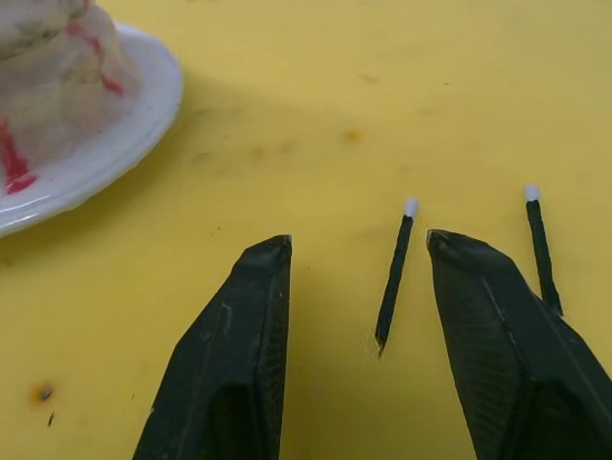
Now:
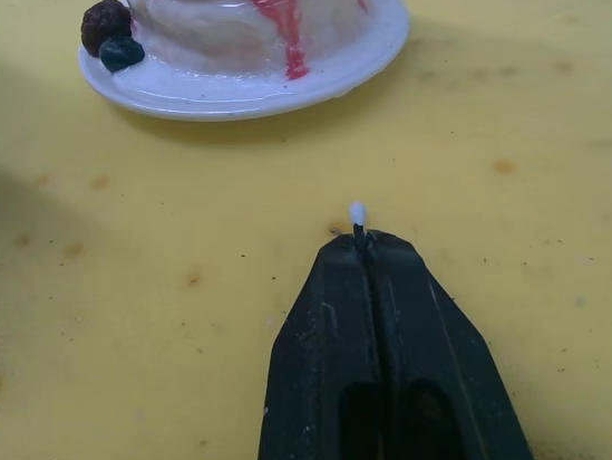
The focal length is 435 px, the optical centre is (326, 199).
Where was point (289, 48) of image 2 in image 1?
[4, 157]
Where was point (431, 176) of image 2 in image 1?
[178, 297]
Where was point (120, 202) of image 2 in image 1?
out of view
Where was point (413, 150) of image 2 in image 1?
[165, 261]
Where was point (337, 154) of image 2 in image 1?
[76, 275]
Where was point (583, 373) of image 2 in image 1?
out of view
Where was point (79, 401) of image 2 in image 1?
out of view
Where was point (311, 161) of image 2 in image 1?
[43, 287]
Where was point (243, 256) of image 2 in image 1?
out of view
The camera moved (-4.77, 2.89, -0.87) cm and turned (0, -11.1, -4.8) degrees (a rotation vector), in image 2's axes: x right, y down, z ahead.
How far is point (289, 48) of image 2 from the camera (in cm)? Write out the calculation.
In image 1: (4, 157)
Lens distortion: small
With the camera's turn undone = (4, 157) rotated by (0, 11.1, 4.8) degrees = (123, 141)
Parallax in x = 123 - 289 = -166 px
Pixels from centre = 123 - 326 = -203 px
Depth = (focal length * move right - pixels from centre * move ahead) / parallax = (435 * (-4.77) - (-203) * (-0.87)) / (-166) = (-2074.95 - 176.61) / (-166) = -2251.56 / (-166) = 13.6 cm
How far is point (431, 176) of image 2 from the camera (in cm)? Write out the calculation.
In image 1: (178, 297)
Lens distortion: small
With the camera's turn undone = (178, 297) rotated by (0, 11.1, 4.8) degrees = (260, 284)
Parallax in x = 260 - 431 = -171 px
Pixels from centre = 260 - 326 = -66 px
Depth = (focal length * move right - pixels from centre * move ahead) / parallax = (435 * (-4.77) - (-66) * (-0.87)) / (-171) = (-2074.95 - 57.42) / (-171) = -2132.37 / (-171) = 12.5 cm
